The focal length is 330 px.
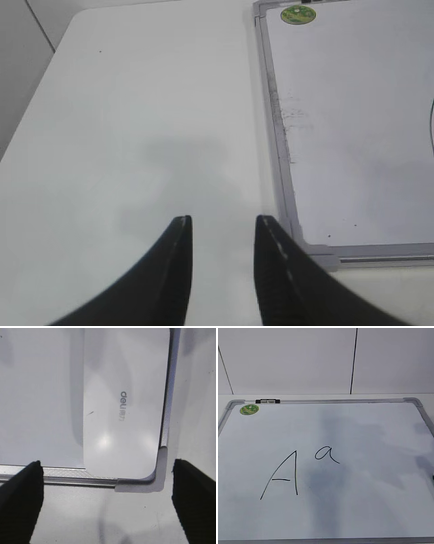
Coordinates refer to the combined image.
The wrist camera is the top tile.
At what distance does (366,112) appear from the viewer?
15.60 inches

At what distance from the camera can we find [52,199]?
377 millimetres

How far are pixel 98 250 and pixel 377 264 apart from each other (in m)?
0.262

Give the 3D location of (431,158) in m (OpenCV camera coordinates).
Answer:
(0.223, 0.006, 0.350)

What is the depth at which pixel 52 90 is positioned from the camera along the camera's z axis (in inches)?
19.61

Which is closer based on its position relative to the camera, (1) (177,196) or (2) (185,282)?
(2) (185,282)

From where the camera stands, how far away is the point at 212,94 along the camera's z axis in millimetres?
456

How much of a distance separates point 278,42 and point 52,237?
39.0 cm

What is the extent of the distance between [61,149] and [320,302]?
0.417m

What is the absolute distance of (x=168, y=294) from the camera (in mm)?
75

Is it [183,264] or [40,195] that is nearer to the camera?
[183,264]

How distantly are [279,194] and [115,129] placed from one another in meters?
0.228

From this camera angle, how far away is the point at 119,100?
0.468 m

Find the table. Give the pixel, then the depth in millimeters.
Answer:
[136, 101], 462 millimeters

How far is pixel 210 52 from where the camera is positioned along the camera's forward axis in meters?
0.515

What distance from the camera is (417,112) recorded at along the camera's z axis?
1.275 feet

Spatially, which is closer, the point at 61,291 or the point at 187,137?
the point at 61,291

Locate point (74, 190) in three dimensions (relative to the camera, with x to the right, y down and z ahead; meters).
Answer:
(-0.161, 0.044, 0.381)
